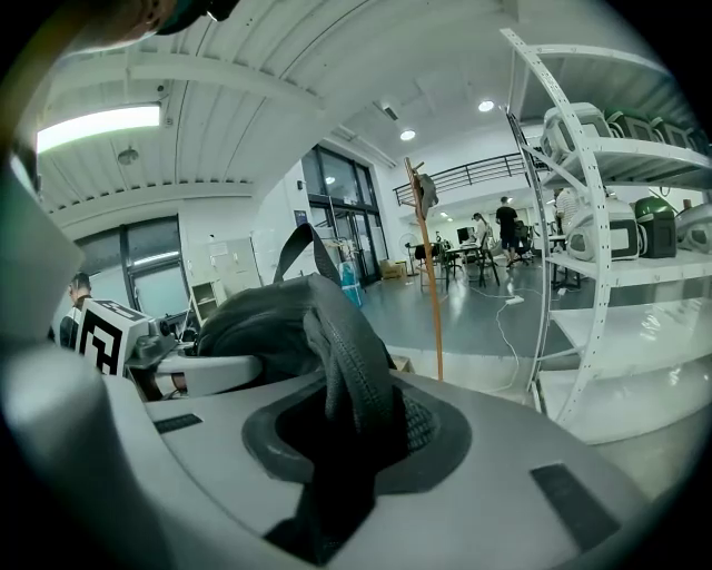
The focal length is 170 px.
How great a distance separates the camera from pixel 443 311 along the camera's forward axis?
2.129 metres

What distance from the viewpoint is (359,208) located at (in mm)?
5103

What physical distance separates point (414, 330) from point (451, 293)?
1360 mm

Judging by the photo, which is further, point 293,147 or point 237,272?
point 237,272

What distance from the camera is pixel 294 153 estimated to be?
167.4cm

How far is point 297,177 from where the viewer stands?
10.094 feet

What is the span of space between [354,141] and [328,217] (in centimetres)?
290.0

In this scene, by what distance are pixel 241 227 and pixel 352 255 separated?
2.936m

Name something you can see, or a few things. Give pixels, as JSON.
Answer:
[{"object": "padded strap", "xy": [344, 380]}]

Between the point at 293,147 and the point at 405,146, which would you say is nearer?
the point at 293,147

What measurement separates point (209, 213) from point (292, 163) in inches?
56.22

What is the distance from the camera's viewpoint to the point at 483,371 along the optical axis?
1.044m

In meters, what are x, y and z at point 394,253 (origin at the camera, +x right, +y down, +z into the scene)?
(1.322, -1.196, 6.100)

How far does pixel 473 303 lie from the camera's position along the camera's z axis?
6.767ft

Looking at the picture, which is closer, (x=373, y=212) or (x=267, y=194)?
(x=267, y=194)

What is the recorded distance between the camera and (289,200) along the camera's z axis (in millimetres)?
2950

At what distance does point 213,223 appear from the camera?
1918 mm

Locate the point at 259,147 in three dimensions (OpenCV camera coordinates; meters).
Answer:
(-1.210, -1.686, 1.530)
